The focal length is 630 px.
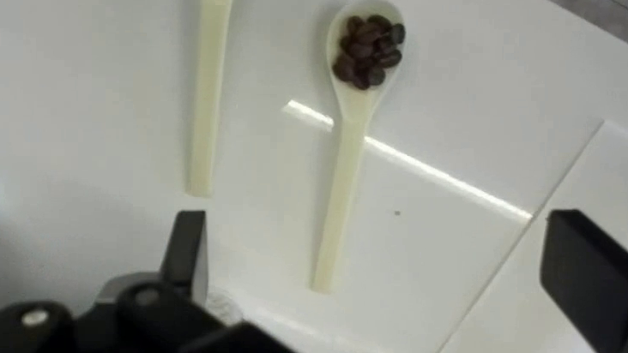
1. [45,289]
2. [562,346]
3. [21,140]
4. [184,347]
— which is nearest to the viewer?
[184,347]

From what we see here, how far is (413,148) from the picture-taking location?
30.9 centimetres

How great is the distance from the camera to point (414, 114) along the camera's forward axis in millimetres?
304

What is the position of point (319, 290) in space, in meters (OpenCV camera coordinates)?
(0.002, 0.058, 0.326)

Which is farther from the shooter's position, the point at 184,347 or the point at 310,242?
the point at 310,242

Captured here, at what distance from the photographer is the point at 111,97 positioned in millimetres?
281

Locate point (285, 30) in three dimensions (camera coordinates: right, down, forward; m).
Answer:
(-0.013, -0.067, 0.284)

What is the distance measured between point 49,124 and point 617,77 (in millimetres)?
268

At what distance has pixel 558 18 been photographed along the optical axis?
29.9 cm

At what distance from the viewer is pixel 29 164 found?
28.5 centimetres

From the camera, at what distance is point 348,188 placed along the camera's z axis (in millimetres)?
310

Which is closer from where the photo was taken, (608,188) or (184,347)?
(184,347)

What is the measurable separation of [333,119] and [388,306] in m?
0.105

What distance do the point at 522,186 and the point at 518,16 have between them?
8.3 cm

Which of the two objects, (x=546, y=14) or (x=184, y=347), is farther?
(x=546, y=14)

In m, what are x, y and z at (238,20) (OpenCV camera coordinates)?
(-0.034, -0.070, 0.279)

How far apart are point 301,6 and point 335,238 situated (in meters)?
0.115

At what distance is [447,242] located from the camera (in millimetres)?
327

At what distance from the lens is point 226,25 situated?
10.67 inches

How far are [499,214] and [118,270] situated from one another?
19.2 cm

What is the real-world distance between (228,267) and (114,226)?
2.36 inches

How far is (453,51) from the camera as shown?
0.975 ft

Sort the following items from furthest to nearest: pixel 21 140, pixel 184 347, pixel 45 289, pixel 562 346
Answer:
pixel 562 346, pixel 45 289, pixel 21 140, pixel 184 347
